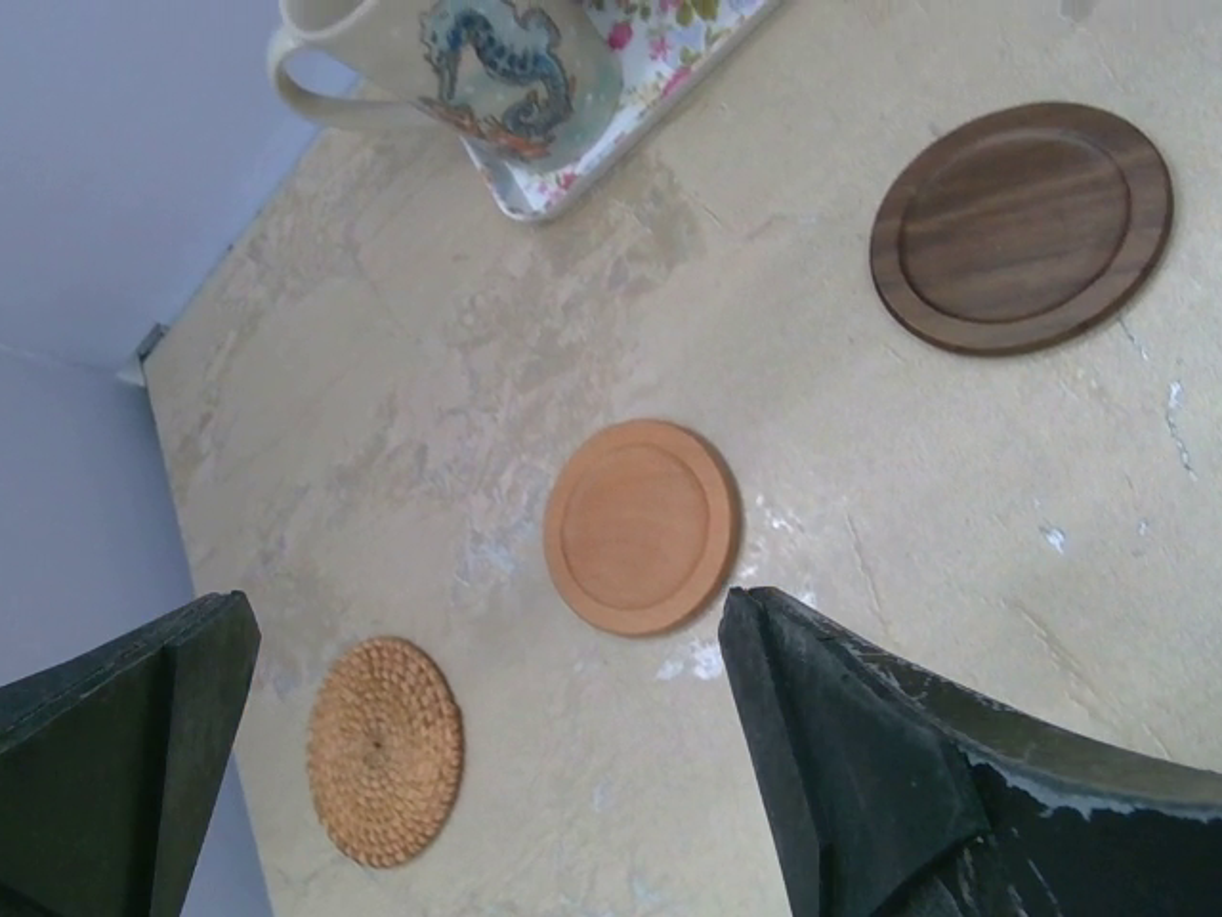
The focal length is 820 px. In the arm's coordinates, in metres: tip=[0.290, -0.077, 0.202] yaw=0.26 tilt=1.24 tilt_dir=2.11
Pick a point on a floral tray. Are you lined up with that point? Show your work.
Floral tray: pixel (673, 46)
Going straight down, the gripper lands at: (834, 666)
Offset right in the image ≈ -0.040 m
Offset up in the image ≈ 0.284 m
Image right, in the arm's axes = (cos(yaw), sin(yaw)) = (cos(0.26), sin(0.26)) = (0.966, 0.257)
Image up, in the arm's axes = (-sin(yaw), cos(yaw)) = (-0.257, 0.966)
Move = offset right × image right + offset up × image up = -0.040 × (0.966, 0.257) + 0.284 × (-0.257, 0.966) = (-0.112, 0.264) m
Target = tip + move = (0.290, -0.077) + (-0.112, 0.264) = (0.178, 0.187) m
Distance to move = √((-0.112)² + 0.264²) = 0.287 m
Lined up (within 0.02 m)? 0.287 ≥ 0.02, so no
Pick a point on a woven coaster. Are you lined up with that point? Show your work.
Woven coaster: pixel (384, 717)
Going straight down, the gripper lands at: (834, 666)
Offset right in the image ≈ -0.222 m
Offset up in the image ≈ -0.017 m
Image right, in the arm's axes = (cos(yaw), sin(yaw)) = (cos(0.26), sin(0.26)) = (0.966, 0.257)
Image up, in the arm's axes = (-sin(yaw), cos(yaw)) = (-0.257, 0.966)
Move = offset right × image right + offset up × image up = -0.222 × (0.966, 0.257) + (-0.017) × (-0.257, 0.966) = (-0.210, -0.073) m
Target = tip + move = (0.290, -0.077) + (-0.210, -0.073) = (0.080, -0.150) m
Distance to move = √((-0.210)² + (-0.073)²) = 0.222 m
Lined up (within 0.02 m)? 0.222 ≥ 0.02, so no
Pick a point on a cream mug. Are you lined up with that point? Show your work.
Cream mug: pixel (503, 67)
Going straight down, the gripper lands at: (834, 666)
Offset right in the image ≈ -0.083 m
Offset up in the image ≈ 0.243 m
Image right, in the arm's axes = (cos(yaw), sin(yaw)) = (cos(0.26), sin(0.26)) = (0.966, 0.257)
Image up, in the arm's axes = (-sin(yaw), cos(yaw)) = (-0.257, 0.966)
Move = offset right × image right + offset up × image up = -0.083 × (0.966, 0.257) + 0.243 × (-0.257, 0.966) = (-0.143, 0.213) m
Target = tip + move = (0.290, -0.077) + (-0.143, 0.213) = (0.147, 0.136) m
Distance to move = √((-0.143)² + 0.213²) = 0.257 m
Lined up (within 0.02 m)? 0.257 ≥ 0.02, so no
